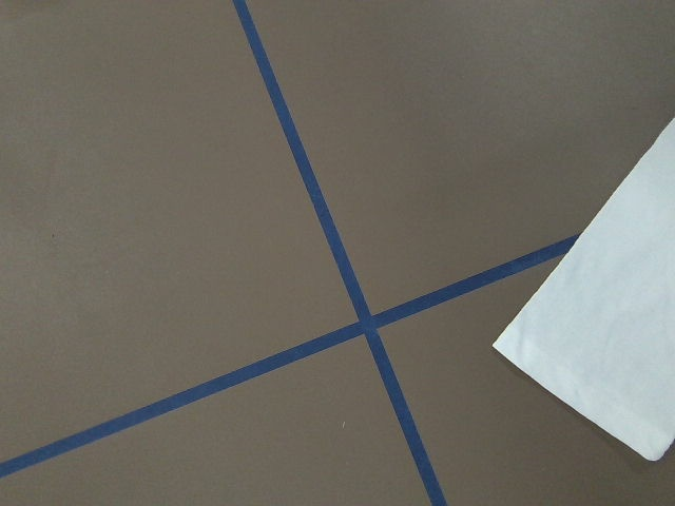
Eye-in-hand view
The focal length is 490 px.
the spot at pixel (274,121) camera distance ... 0.40 metres
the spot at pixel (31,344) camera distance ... 0.38 metres
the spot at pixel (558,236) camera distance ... 0.37 metres
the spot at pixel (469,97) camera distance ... 0.39 metres
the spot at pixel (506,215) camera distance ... 0.37 metres
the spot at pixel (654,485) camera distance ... 0.33 metres
